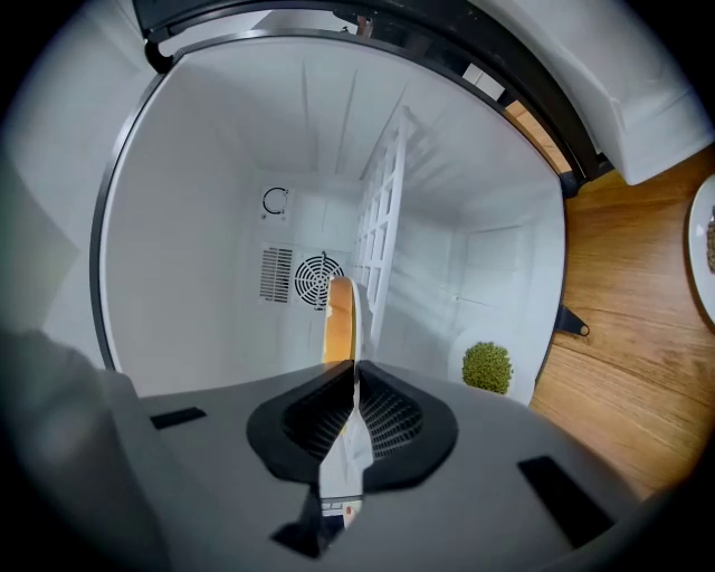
### Give me the depth of the spot at (276, 148). Measure in inches. No need to be exact. Number only.
7

### How far off is the spot at (404, 361) from the spot at (206, 280) in inches? No need to be exact. Number only.
14

### Compute the depth of the spot at (218, 379) in camera coordinates. Measure in inches. No need to be exact. Number only.
7

### Now determine: the spot at (206, 280) or the spot at (404, 361), which is farther from the camera?
spot at (404, 361)

